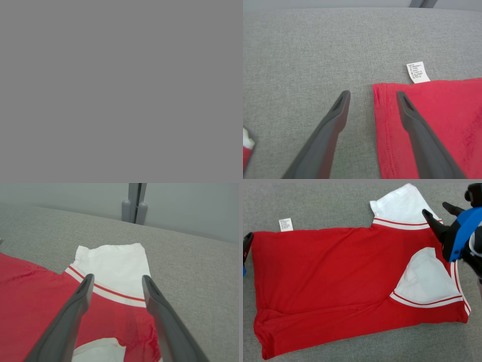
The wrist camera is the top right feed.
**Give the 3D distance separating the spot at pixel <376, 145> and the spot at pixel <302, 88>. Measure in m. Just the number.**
0.113

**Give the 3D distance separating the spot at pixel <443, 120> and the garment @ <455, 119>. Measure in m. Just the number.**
0.018

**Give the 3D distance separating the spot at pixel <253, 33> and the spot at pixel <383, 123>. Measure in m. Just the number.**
0.232

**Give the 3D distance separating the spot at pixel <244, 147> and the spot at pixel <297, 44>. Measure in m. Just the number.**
0.136

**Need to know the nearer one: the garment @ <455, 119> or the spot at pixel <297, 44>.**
garment @ <455, 119>

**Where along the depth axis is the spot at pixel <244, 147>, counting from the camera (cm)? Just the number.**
13.1

